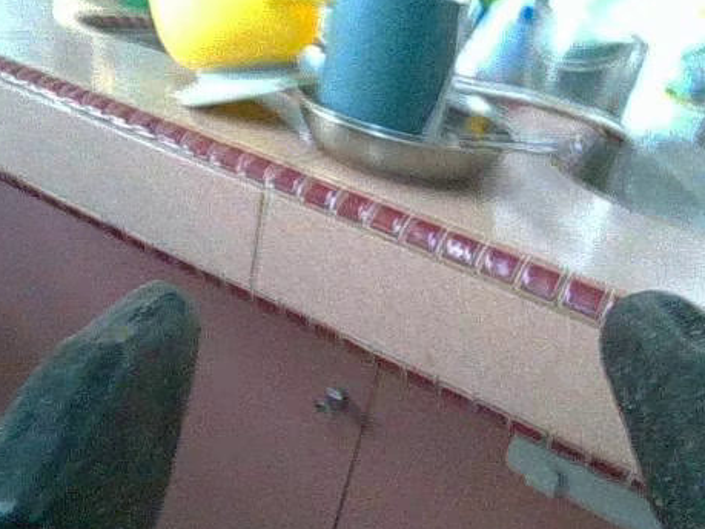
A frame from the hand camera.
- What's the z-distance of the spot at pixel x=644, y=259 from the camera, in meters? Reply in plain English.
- Approximately 0.304 m.
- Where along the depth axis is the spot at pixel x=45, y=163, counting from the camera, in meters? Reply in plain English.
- 0.399 m or so.
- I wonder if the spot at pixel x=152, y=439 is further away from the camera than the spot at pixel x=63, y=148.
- no
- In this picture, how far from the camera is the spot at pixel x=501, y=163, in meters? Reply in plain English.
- It's roughly 0.412 m from the lens.
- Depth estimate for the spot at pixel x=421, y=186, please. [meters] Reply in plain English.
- 0.334 m.
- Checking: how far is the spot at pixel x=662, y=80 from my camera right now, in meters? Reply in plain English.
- Approximately 0.628 m.
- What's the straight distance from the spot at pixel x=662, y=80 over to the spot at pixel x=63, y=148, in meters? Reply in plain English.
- It's about 0.565 m.
